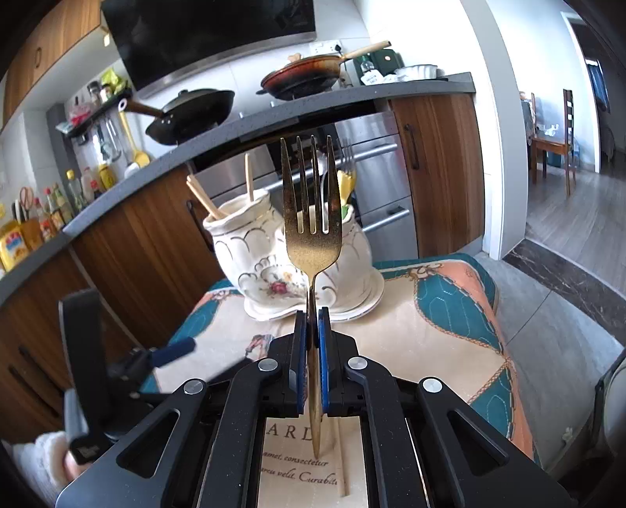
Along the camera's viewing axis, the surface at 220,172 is 55.4 centimeters out.
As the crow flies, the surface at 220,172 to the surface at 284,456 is 59.0 centimeters.
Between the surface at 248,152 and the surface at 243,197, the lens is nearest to the surface at 243,197.
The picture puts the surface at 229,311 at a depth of 35.3 centimeters.
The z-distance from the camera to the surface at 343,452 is 14.2 centimeters.
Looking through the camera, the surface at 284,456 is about 15.0 centimeters away.
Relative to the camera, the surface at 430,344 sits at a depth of 20.4 centimeters.
